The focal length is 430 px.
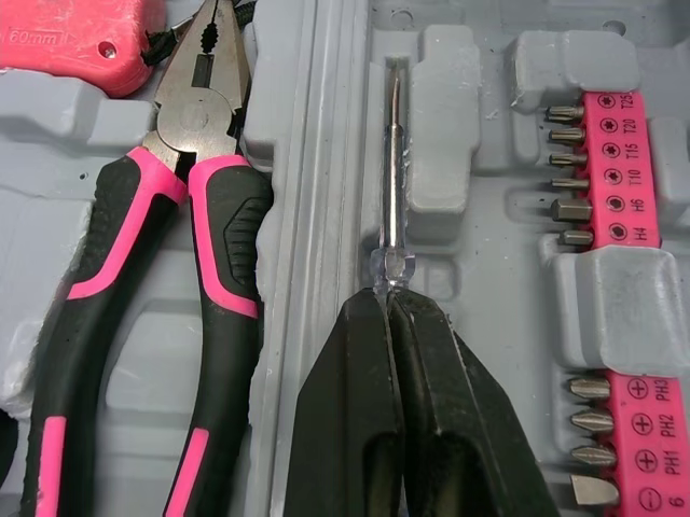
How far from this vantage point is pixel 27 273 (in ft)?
0.36

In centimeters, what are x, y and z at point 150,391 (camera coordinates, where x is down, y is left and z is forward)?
(3.3, 4.8, 10.4)

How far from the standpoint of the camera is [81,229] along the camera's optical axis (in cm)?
11.1

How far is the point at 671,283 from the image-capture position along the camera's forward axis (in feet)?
0.34

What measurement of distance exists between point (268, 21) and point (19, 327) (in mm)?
110

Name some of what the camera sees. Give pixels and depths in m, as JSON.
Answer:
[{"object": "pliers", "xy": [205, 183], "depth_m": 0.109}, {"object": "thin screwdriver", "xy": [397, 183], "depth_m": 0.112}]

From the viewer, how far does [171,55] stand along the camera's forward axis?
0.414 feet

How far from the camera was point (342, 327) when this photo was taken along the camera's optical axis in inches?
3.16

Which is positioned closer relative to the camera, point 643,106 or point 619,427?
point 619,427

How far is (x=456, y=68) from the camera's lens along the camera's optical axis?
121mm

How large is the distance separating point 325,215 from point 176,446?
2.64 inches

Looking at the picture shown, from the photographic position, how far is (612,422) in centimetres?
9.7

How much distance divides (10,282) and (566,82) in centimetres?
16.0

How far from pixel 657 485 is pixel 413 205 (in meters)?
0.08

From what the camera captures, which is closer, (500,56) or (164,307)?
(164,307)

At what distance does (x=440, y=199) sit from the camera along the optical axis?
11.1 cm

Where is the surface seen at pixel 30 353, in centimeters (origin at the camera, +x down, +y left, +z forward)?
(2.4, 7.7, 10.2)

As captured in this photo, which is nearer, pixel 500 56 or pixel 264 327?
pixel 264 327
